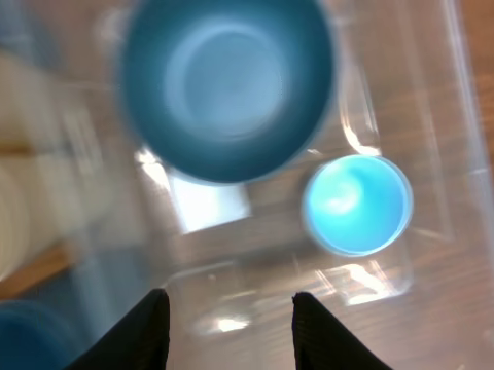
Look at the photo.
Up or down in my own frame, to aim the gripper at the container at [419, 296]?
It's down in the gripper's frame.

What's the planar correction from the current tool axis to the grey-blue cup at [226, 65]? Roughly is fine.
Left by 1 centimeter, then up by 4 centimeters.

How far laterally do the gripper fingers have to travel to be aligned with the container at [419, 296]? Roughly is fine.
Right by 19 centimeters.

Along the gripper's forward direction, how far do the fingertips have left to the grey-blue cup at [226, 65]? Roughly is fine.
25 centimeters.

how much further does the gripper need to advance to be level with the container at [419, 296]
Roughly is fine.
19 centimeters.

